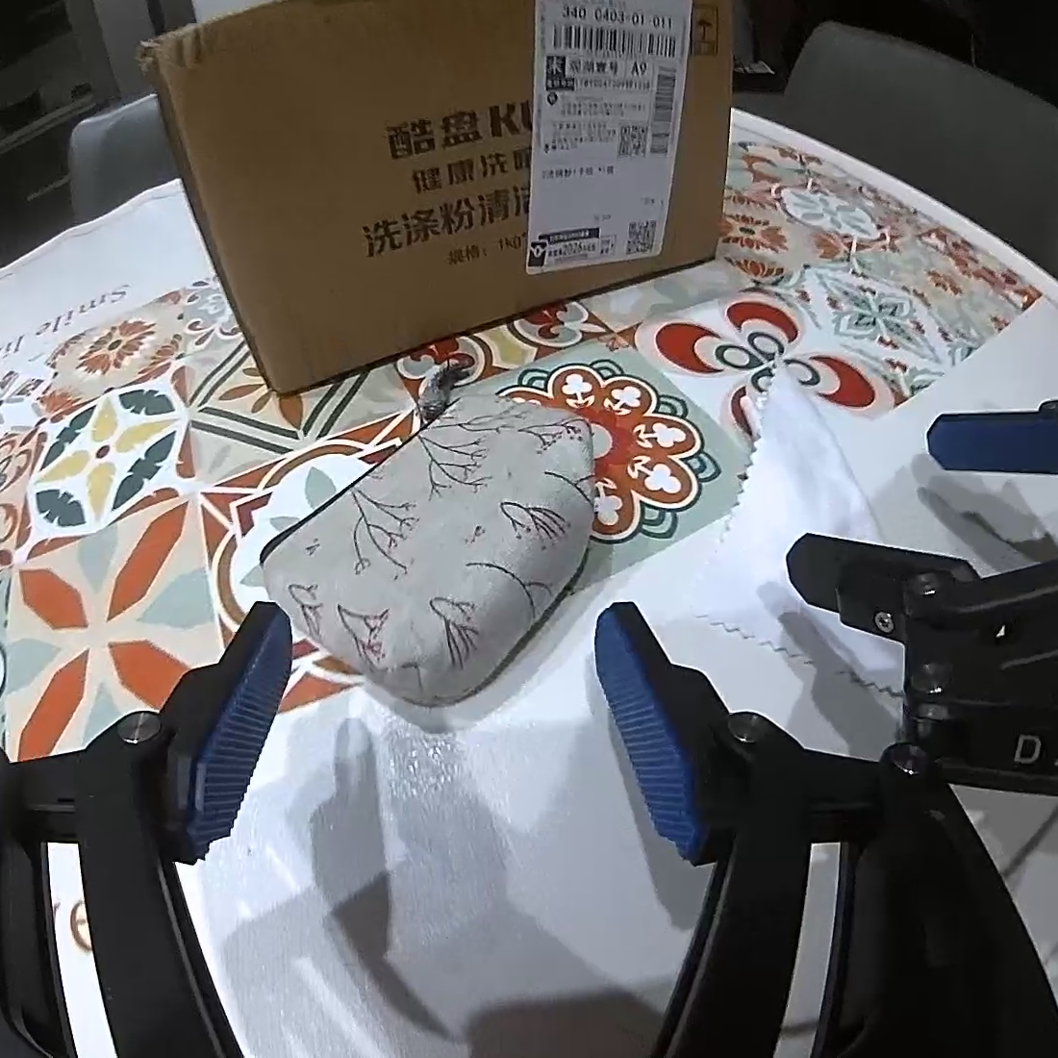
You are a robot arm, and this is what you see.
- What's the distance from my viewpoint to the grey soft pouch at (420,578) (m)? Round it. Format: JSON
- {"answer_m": 0.14}
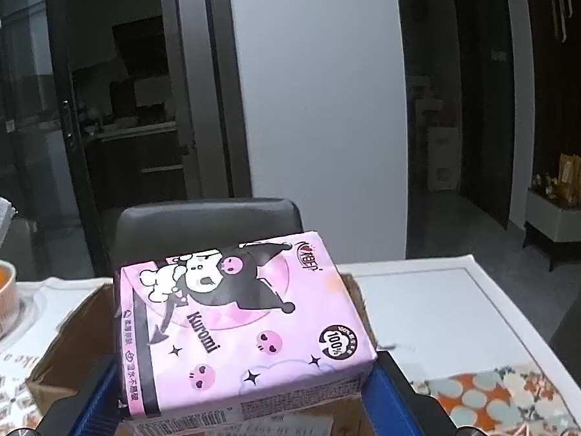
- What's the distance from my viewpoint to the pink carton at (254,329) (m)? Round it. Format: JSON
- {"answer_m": 0.11}
